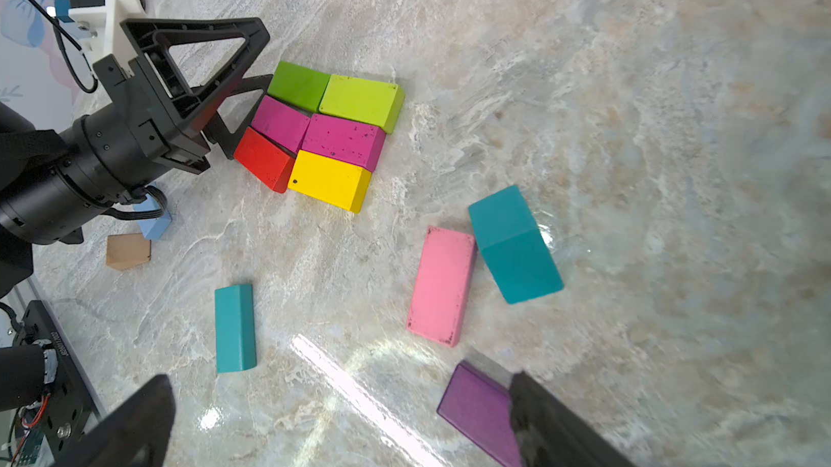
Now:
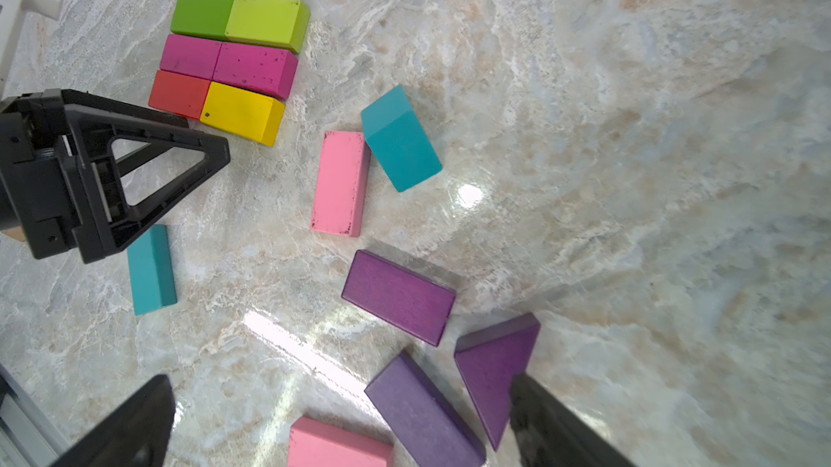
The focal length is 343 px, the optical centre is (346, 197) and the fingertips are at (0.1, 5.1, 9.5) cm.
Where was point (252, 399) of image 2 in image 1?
out of view
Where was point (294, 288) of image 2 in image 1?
[380, 382]
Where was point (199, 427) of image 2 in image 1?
out of view
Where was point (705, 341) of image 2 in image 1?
out of view
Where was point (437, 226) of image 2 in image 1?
[554, 353]
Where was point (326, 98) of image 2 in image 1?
[429, 186]
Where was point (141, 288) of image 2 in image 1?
[224, 345]
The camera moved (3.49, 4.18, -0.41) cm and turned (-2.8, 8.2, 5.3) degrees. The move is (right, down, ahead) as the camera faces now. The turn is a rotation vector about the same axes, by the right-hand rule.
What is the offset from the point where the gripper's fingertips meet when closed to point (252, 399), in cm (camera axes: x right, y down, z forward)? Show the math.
In image 1: out of view, so can't triangulate
Estimated depth ≈ 23.3 cm
Right of the camera ≈ -6.4 cm
Down from the camera ≈ 12.8 cm
From the fingertips = (right, down, depth) - fingertips = (-6.4, 12.8, 23.3) - (0.1, 5.1, 9.5) = (-6.5, 7.7, 13.8) cm
Would closing now pinch that exact spot? no
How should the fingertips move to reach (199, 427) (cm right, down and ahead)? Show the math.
In image 1: out of view, so can't triangulate
Estimated depth ≈ 24.6 cm
Right of the camera ≈ -10.5 cm
Down from the camera ≈ 15.4 cm
From the fingertips = (right, down, depth) - fingertips = (-10.5, 15.4, 24.6) - (0.1, 5.1, 9.5) = (-10.6, 10.3, 15.1) cm
Would closing now pinch that exact spot? no
